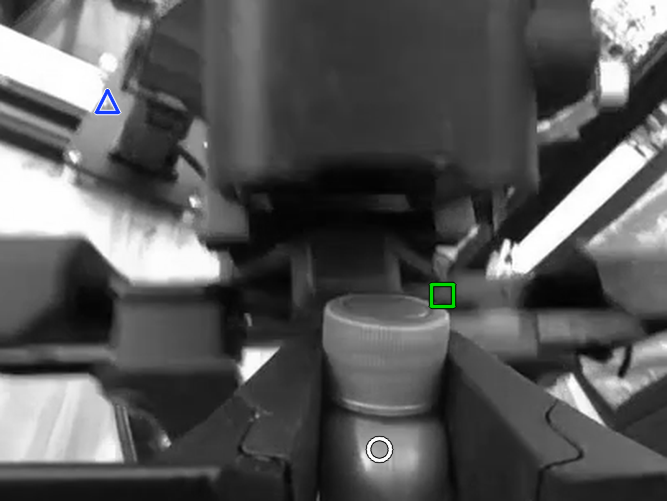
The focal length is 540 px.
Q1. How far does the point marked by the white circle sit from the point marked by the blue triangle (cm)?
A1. 51.6

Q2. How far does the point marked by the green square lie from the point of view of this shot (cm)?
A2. 13.6

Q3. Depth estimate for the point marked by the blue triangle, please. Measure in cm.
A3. 51.4

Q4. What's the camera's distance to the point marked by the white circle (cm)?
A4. 8.3

